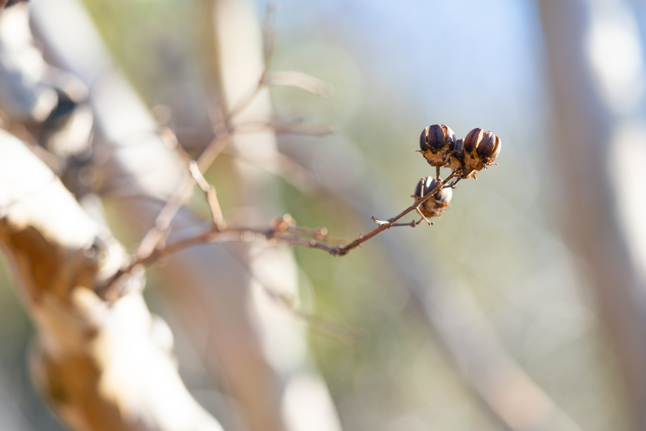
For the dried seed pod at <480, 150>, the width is 0.8 cm.
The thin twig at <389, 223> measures 0.2 cm across.
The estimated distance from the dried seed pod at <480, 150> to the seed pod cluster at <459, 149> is 0.5 cm.
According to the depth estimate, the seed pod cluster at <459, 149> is 15.1 cm from the camera.
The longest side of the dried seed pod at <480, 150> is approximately 1.2 cm.
